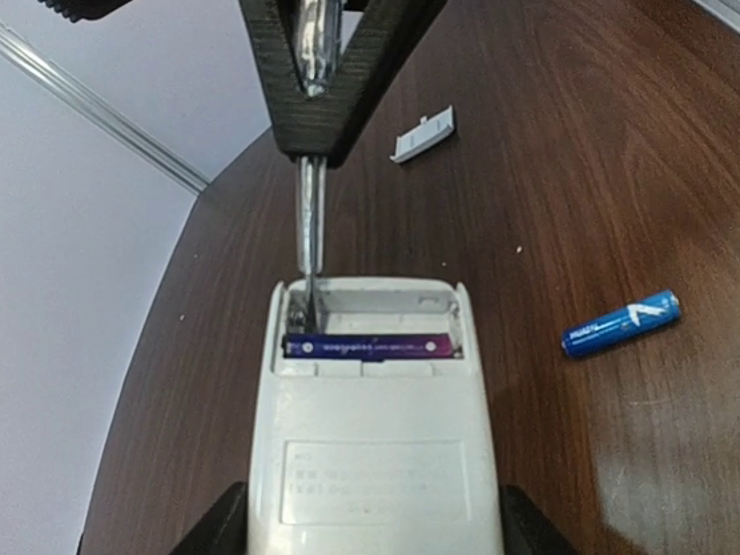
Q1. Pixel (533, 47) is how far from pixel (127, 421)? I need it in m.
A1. 0.549 metres

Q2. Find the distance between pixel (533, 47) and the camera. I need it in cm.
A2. 27.0 centimetres

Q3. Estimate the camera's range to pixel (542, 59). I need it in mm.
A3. 254 millimetres

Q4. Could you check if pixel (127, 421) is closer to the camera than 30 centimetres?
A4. no

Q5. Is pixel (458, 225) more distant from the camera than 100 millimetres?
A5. yes

